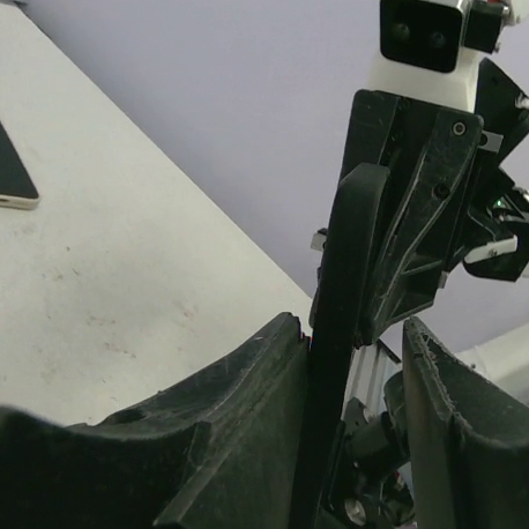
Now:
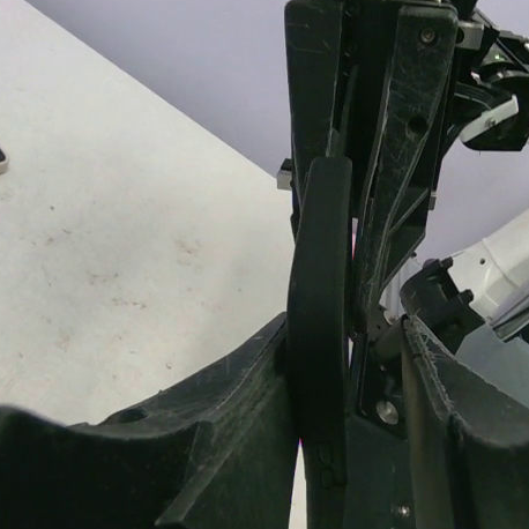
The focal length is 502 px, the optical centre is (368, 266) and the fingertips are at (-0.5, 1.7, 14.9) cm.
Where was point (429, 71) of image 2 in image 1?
[456, 152]
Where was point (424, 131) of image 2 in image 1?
[446, 196]
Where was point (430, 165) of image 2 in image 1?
[445, 240]
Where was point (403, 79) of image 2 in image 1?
[435, 155]
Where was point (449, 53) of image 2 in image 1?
[474, 142]
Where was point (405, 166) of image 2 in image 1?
[428, 217]
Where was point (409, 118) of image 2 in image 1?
[435, 184]
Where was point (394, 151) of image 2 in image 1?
[419, 205]
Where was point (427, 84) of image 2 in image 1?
[454, 162]
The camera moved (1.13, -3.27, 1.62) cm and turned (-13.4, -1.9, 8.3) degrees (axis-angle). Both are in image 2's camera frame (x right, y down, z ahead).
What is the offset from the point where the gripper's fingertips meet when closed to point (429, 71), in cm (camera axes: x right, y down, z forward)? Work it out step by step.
Match in image 1: (456, 152)
Lens distortion: small
With the camera's turn undone = (456, 152) rotated by (13.4, 1.9, -8.3) degrees = (454, 4)
Parallax in y = 4 − 71 = -67 px
Pixels from centre = 4 − 266 = -262 px
Depth = (focal length × move down − pixels from centre × move ahead) ÷ parallax = (502 × (-3.27) − (-262) × 1.62) ÷ (-67) = (-1641.54 − (-424.44)) ÷ (-67) = -1217.1 ÷ (-67) = 18.2 cm
Right of the camera = (x − centre x) × depth ÷ focal length = (429 − 368) × 18.2 ÷ 502 = 2.2 cm
Down from the camera = (y − centre y) × depth ÷ focal length = (71 − 266) × 18.2 ÷ 502 = -7.1 cm
Offset = (right, down, depth) − fingertips = (2.2, -7.1, 18.2) − (-0.5, 1.7, 14.9) = (2.7, -8.8, 3.3) cm
If I closed now, would that point be between the fingertips? no
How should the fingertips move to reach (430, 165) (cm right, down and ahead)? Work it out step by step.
Match in image 1: (445, 240)
Lens distortion: small
With the camera's turn undone = (445, 240) rotated by (13.4, 1.9, -8.3) degrees = (452, 106)
Parallax in y = 106 − 165 = -59 px
Pixels from centre = 106 − 266 = -160 px
Depth = (focal length × move down − pixels from centre × move ahead) ÷ parallax = (502 × (-3.27) − (-160) × 1.62) ÷ (-59) = (-1641.54 − (-259.2)) ÷ (-59) = -1382.34 ÷ (-59) = 23.4 cm
Right of the camera = (x − centre x) × depth ÷ focal length = (430 − 368) × 23.4 ÷ 502 = 2.9 cm
Down from the camera = (y − centre y) × depth ÷ focal length = (165 − 266) × 23.4 ÷ 502 = -4.7 cm
Offset = (right, down, depth) − fingertips = (2.9, -4.7, 23.4) − (-0.5, 1.7, 14.9) = (3.4, -6.4, 8.5) cm
If I closed now, would that point be between the fingertips? no
